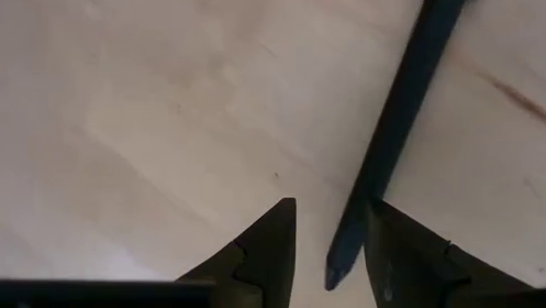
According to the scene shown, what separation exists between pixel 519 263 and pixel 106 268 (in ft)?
0.61

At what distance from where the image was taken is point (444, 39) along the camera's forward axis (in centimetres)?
9.0

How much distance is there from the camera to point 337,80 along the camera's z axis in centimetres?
11.0

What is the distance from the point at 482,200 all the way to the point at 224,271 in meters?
0.08

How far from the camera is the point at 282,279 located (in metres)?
0.07

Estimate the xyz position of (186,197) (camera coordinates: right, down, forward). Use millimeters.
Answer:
(-36, 18, 152)

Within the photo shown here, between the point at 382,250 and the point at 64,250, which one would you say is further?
the point at 64,250

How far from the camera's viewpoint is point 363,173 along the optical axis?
0.366 ft

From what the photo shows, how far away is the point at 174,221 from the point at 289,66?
0.09 metres

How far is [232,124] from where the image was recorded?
13.1 cm

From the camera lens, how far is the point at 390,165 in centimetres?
10.7

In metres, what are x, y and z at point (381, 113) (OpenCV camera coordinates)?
(0.033, -0.012, 0.106)

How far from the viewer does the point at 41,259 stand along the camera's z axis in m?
0.22

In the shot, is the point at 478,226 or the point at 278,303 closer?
the point at 278,303

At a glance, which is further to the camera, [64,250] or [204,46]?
[64,250]

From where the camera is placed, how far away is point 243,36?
12.0cm

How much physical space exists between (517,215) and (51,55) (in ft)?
0.63

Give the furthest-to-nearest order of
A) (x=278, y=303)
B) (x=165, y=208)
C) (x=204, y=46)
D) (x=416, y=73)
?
(x=165, y=208) > (x=204, y=46) > (x=416, y=73) > (x=278, y=303)

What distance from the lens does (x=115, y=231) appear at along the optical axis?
179mm

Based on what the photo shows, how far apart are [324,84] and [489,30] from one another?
4.8 centimetres

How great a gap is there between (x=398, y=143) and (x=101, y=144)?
0.13 metres

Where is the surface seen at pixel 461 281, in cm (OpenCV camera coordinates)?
(3.1, 2.1, 5.7)

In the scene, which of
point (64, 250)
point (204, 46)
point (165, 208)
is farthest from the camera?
point (64, 250)
